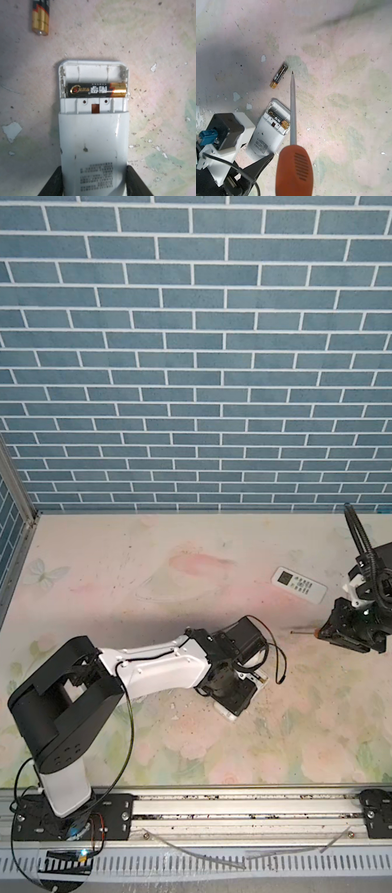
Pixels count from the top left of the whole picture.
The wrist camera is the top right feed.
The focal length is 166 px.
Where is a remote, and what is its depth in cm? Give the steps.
Pixel: (268, 132)
Edges: (257, 125), (283, 141)
Size in the image = sqrt((283 - 257)^2 + (141 - 125)^2) = 31 px
True size ≈ 5.7 cm
Distance from the camera = focal length * true size / size in the image = 166 * 5.7 / 31 = 30.5 cm
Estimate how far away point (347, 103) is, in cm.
24.1
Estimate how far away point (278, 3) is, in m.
0.25
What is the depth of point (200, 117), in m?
0.41
